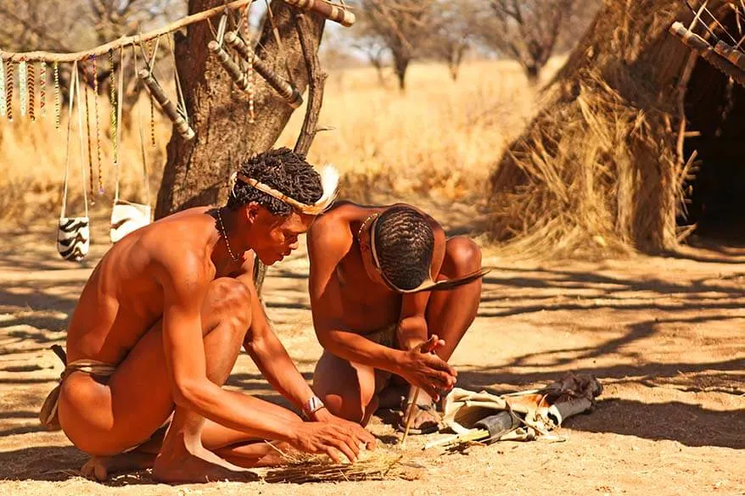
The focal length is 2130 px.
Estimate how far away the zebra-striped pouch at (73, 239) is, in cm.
860.4
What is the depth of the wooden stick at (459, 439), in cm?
734.2
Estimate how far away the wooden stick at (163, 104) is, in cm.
892.4
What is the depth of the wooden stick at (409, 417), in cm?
738.7
